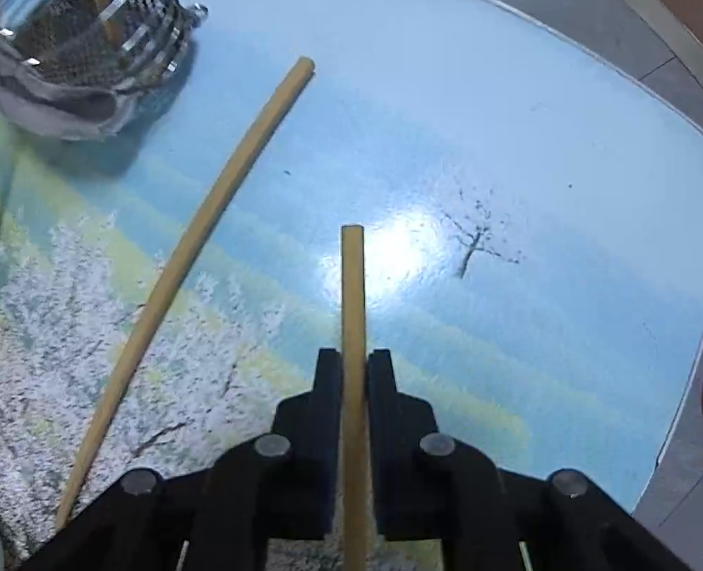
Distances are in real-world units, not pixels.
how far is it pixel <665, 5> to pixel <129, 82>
1084 millimetres
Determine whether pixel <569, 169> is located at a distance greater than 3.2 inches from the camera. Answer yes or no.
yes
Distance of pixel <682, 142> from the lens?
166 millimetres
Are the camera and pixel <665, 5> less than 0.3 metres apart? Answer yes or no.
no
